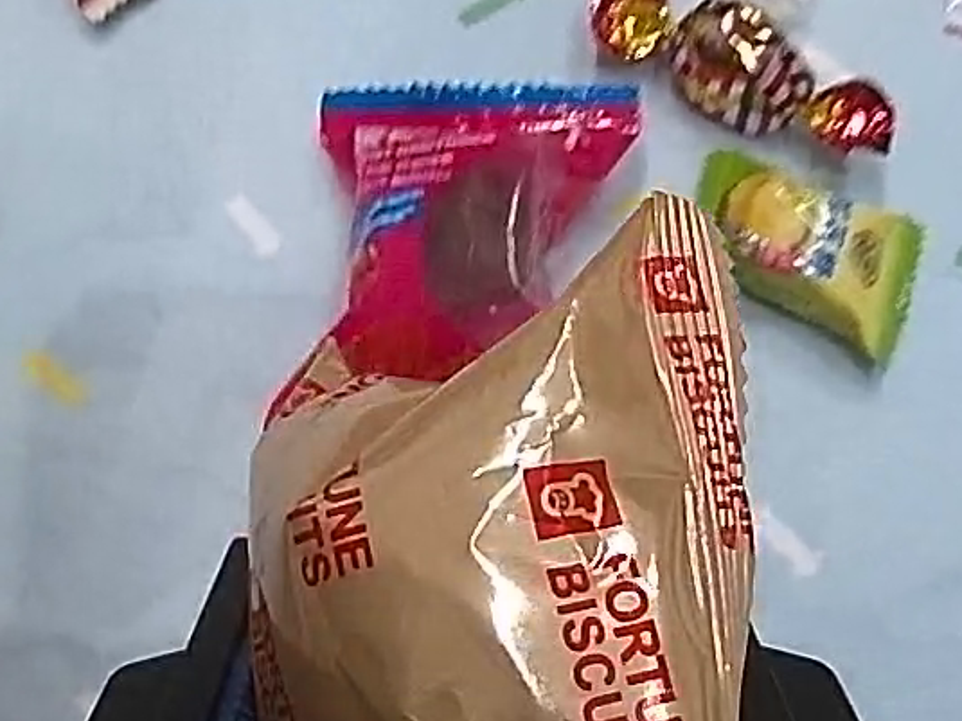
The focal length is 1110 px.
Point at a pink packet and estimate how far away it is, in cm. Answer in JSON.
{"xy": [473, 200], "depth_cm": 16.8}
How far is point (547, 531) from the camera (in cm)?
8.0
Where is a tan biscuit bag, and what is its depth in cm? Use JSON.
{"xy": [536, 578], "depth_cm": 7.8}
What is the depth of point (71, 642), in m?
0.172
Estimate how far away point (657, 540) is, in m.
0.081
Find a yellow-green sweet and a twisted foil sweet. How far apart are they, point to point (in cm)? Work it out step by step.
Yellow-green sweet: pixel (815, 258), depth ~ 17.9 cm
Twisted foil sweet: pixel (743, 65), depth ~ 19.4 cm
Offset in the image plane ~ 3.6 cm
Depth offset = 19.4 - 17.9 = 1.5 cm
Straight-line distance = sqrt(offset in the image plane**2 + depth offset**2) = sqrt(3.6**2 + 1.5**2) = 3.9 cm
